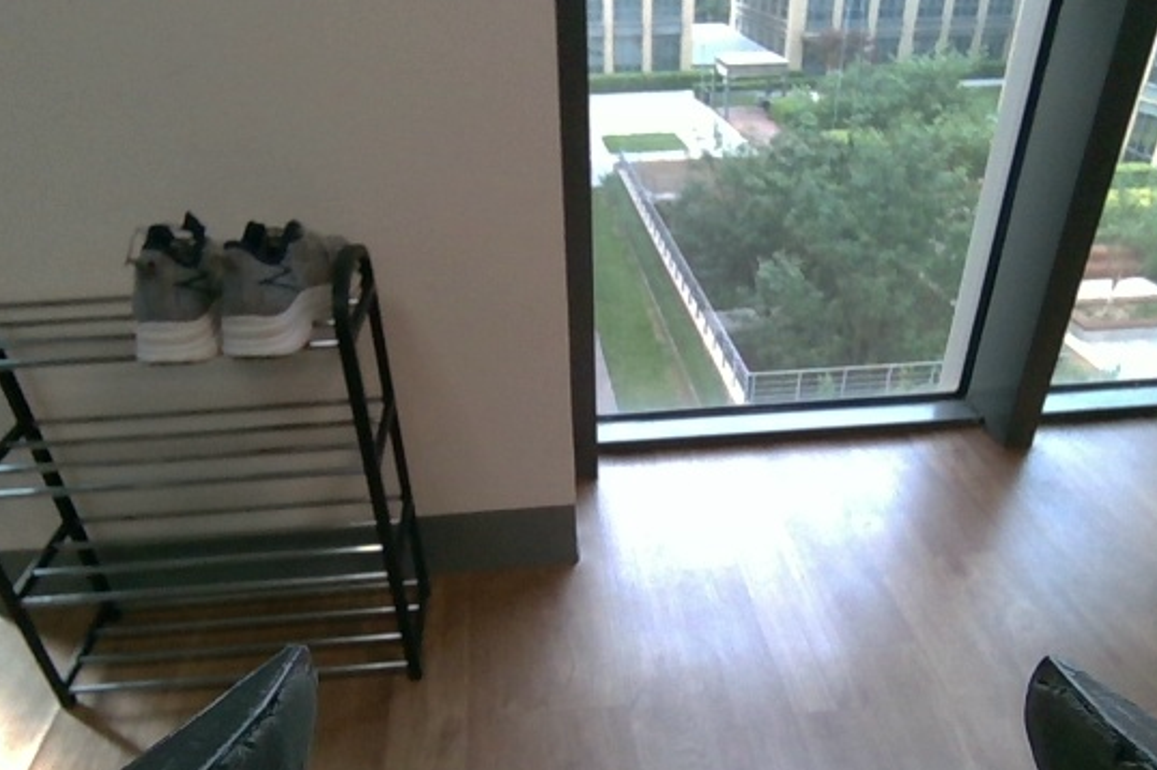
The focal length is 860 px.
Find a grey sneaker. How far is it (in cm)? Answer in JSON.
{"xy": [179, 261], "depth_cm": 81.1}
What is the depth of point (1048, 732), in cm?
9.6
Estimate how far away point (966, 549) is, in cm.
135.2
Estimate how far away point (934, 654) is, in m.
1.158
